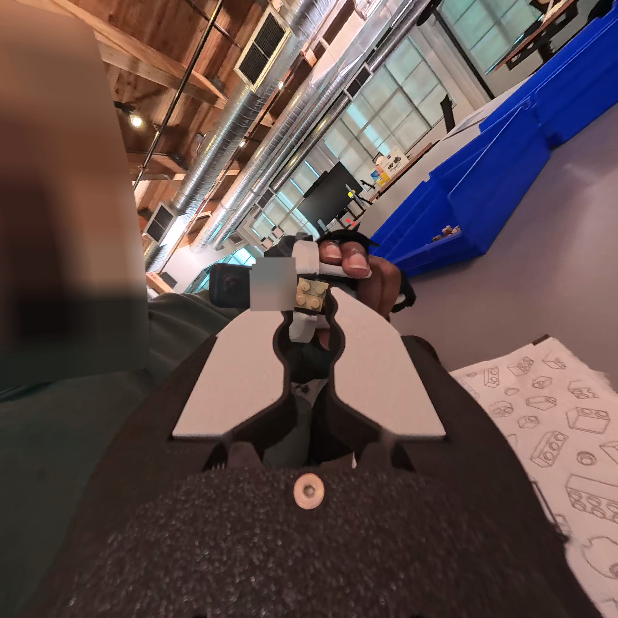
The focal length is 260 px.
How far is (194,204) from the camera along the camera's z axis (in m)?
4.07

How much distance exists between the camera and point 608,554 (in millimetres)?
105

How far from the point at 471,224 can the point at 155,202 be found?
16.707 feet

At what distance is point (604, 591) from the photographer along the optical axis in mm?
100

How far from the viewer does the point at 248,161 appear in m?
4.97

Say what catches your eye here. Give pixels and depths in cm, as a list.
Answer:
- grey table [468,267]: 37.2 cm

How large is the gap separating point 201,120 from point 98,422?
4742 millimetres

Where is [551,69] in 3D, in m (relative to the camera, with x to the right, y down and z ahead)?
(0.511, -0.505, 0.547)

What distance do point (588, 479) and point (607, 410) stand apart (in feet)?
0.14

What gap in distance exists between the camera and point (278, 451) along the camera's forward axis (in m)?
0.27

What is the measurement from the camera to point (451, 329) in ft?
0.98

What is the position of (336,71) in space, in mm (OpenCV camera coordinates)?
(470, -4100, 4484)

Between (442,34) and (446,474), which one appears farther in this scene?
(442,34)

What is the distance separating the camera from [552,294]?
23.3 cm

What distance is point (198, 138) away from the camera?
391.0 centimetres

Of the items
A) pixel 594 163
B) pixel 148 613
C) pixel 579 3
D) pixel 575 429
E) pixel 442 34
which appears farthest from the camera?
pixel 442 34

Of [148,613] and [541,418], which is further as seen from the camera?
[541,418]

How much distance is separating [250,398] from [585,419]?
0.625ft
